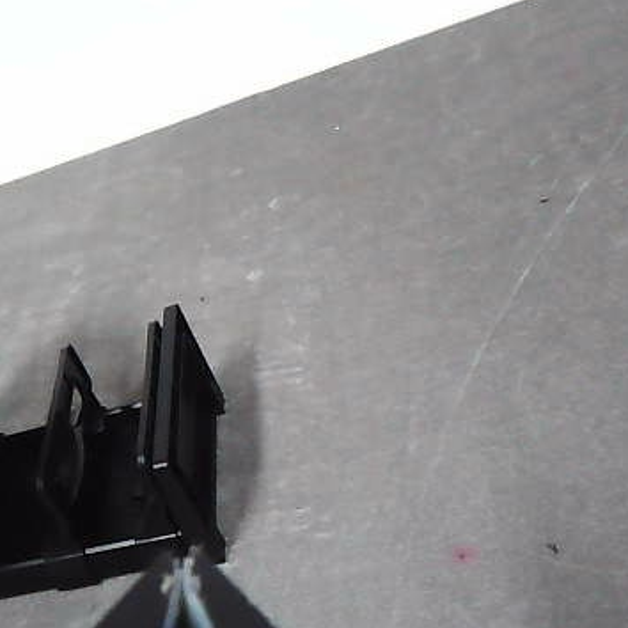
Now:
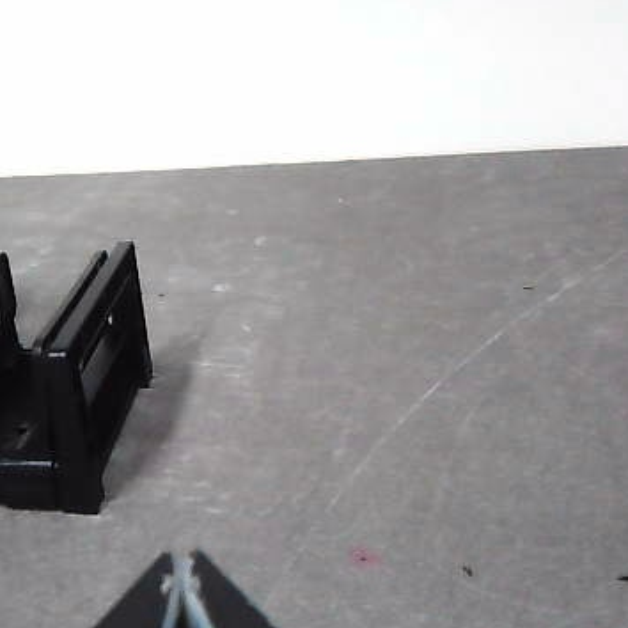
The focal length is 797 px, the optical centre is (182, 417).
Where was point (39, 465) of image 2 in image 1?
[167, 538]
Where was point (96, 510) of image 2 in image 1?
[223, 557]
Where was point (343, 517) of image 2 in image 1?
[434, 516]
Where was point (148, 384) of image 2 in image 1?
[223, 410]
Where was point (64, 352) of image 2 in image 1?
[165, 462]
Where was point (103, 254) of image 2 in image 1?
[156, 326]
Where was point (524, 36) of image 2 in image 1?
out of view
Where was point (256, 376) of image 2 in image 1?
[316, 376]
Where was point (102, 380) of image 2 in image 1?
[192, 444]
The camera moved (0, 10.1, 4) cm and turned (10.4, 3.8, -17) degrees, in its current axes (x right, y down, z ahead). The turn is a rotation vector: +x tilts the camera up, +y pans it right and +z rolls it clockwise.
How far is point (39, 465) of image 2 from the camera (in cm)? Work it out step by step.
Same point in image 1: (167, 538)
Lens distortion: small
Without the rotation = (167, 538) rotated by (-10.4, -3.8, 17) degrees = (54, 672)
Parallax in y = 672 - 465 = 207 px
Pixels from centre = 672 - 417 = 255 px
Depth = (focal length * move down - pixels from centre * move ahead) / parallax = (797 * 10.1 - 255 * 4) / 207 = (8049.7 - 1020) / 207 = 7029.7 / 207 = 34.0 cm
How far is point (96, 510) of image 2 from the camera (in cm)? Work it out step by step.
Same point in image 1: (223, 557)
Lens distortion: small
Without the rotation = (223, 557) rotated by (-10.4, -3.8, 17) degrees = (104, 709)
Parallax in y = 709 - 510 = 199 px
Pixels from centre = 709 - 417 = 292 px
Depth = (focal length * move down - pixels from centre * move ahead) / parallax = (797 * 10.1 - 292 * 4) / 199 = (8049.7 - 1168) / 199 = 6881.7 / 199 = 34.6 cm
